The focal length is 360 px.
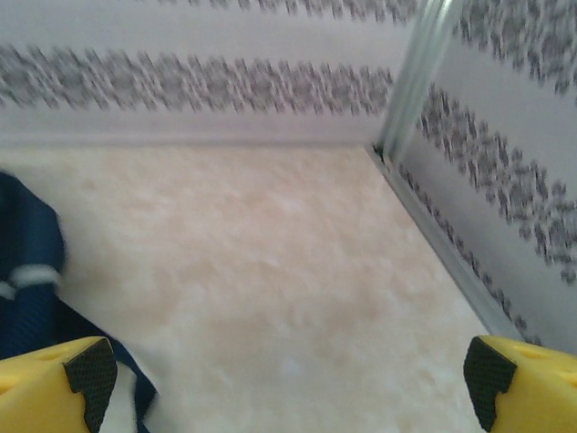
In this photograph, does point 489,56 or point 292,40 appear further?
point 292,40

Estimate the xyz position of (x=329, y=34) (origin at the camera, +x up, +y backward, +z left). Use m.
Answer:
(0.241, -0.474, -0.054)

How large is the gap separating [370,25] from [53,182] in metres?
0.438

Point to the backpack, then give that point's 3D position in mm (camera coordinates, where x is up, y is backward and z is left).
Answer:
(25, 262), at (-31, -241, 179)

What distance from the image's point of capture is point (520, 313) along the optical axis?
37.3cm

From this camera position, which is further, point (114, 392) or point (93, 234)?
point (93, 234)

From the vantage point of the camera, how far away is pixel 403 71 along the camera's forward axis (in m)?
0.523

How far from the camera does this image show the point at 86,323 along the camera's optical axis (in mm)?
277

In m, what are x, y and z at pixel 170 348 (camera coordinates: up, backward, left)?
(-0.101, -0.273, 0.091)

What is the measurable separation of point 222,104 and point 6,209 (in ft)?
0.996

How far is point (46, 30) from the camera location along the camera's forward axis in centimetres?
40.5

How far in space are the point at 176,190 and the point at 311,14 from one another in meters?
0.278

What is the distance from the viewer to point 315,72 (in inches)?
19.85

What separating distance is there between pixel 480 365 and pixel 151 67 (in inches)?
19.05

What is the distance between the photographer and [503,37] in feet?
1.263

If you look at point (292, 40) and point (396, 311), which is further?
point (292, 40)

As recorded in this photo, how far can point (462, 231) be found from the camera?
45.4 centimetres

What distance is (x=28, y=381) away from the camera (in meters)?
0.068
